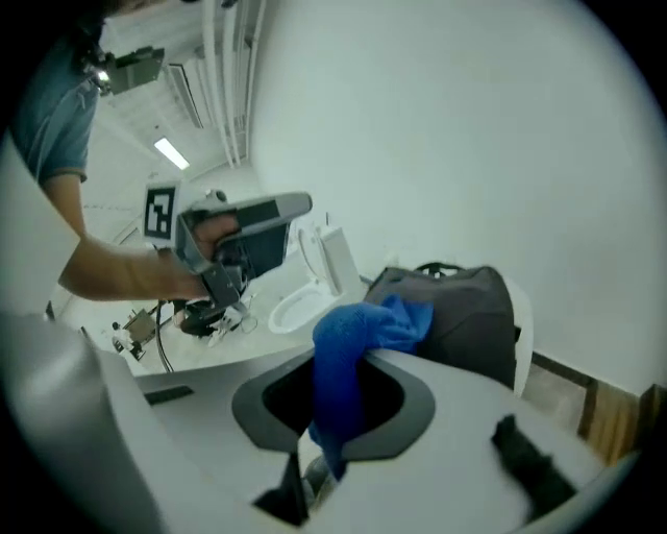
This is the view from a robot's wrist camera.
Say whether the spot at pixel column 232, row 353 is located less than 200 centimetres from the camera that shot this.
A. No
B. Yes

B.

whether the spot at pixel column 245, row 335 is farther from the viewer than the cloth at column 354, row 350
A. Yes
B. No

A.

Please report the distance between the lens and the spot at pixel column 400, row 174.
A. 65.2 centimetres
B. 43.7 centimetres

A.

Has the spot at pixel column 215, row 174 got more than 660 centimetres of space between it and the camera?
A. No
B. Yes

A.

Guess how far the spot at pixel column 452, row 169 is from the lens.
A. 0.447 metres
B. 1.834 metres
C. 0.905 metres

A.

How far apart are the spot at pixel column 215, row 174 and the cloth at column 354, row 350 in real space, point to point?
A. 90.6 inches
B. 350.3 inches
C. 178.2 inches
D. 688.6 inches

C.

